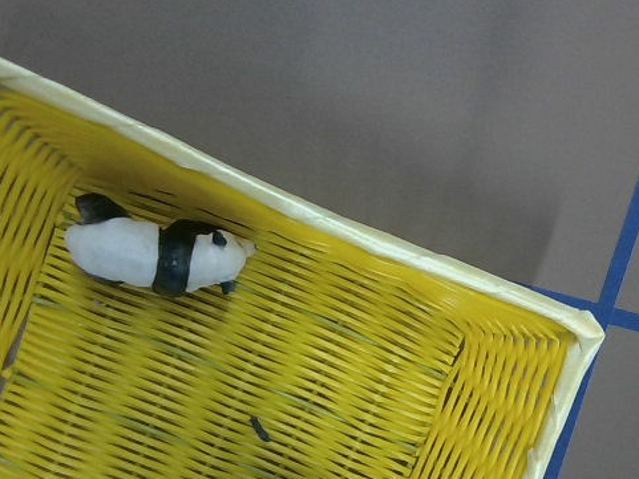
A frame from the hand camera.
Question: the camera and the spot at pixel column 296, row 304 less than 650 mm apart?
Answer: yes

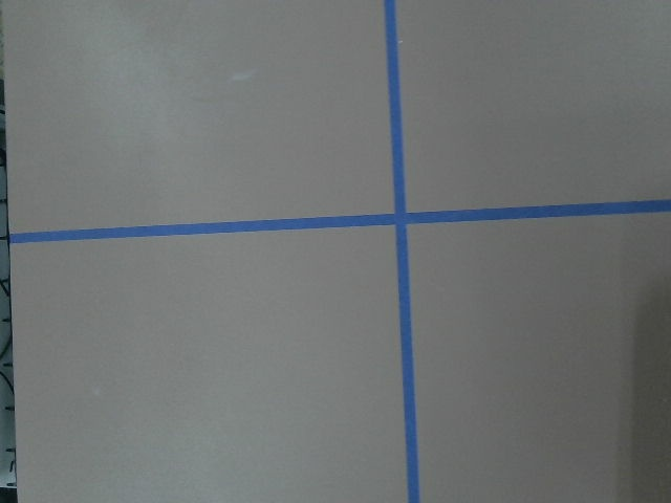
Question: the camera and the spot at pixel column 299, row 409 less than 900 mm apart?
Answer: yes

